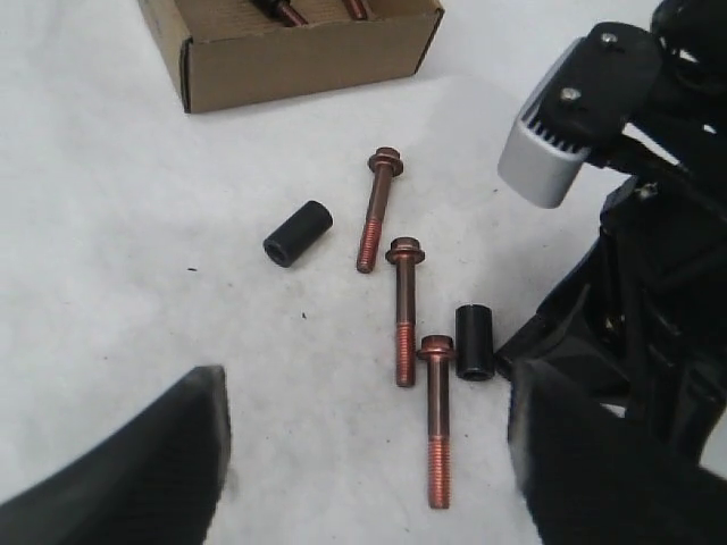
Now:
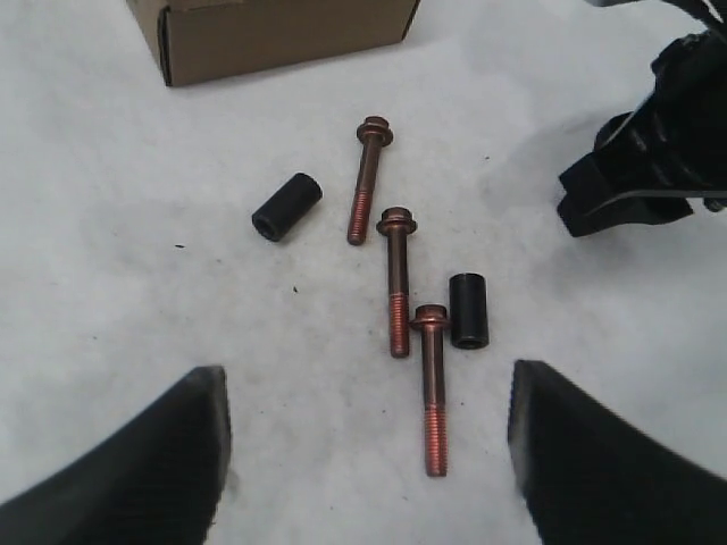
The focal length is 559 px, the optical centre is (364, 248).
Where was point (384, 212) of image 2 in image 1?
[393, 242]
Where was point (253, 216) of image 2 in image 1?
[265, 241]
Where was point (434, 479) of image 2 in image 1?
[437, 512]
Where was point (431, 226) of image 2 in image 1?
[439, 257]
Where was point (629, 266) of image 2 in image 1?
hidden
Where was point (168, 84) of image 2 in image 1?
[187, 111]
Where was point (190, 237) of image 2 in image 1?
[202, 261]
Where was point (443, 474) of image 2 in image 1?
[446, 506]
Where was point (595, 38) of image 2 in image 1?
hidden
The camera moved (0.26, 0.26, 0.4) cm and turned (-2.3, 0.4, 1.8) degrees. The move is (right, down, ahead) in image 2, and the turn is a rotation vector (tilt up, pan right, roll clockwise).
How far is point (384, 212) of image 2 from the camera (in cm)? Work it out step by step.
Same point in image 1: (393, 242)
Lens distortion: small
Corrected for the turn = (393, 242) rotated by (2.3, -0.4, -1.8) degrees = (389, 219)
Disparity in y = 219 − 212 = 7 px, too small to triangulate
Estimated depth ≈ 28.0 cm
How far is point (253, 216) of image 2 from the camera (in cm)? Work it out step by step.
Same point in image 1: (265, 241)
Lens distortion: small
Corrected for the turn = (265, 241) rotated by (2.3, -0.4, -1.8) degrees = (260, 222)
Disparity in x = 260 − 253 = 7 px, too small to triangulate
Estimated depth ≈ 25.9 cm
